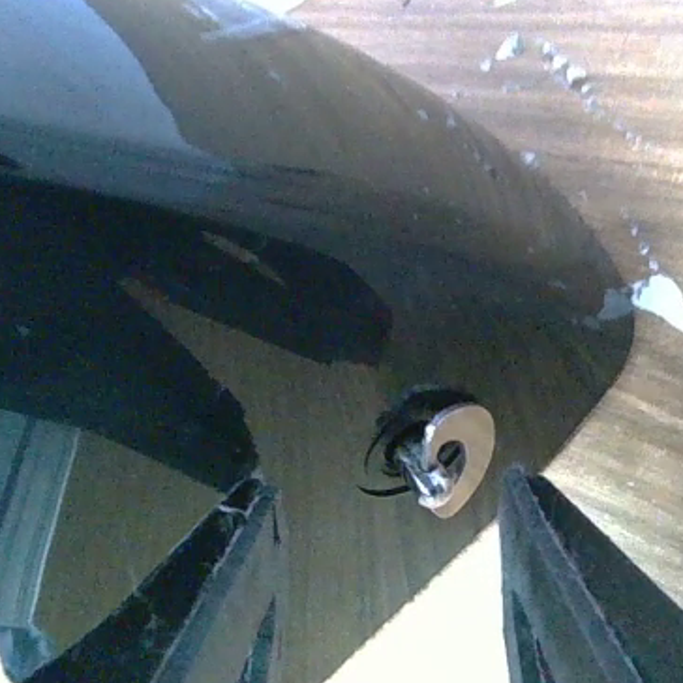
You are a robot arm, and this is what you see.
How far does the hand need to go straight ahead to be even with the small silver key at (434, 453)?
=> The axial distance from the jaws to the small silver key at (434, 453) is 1.2 centimeters.
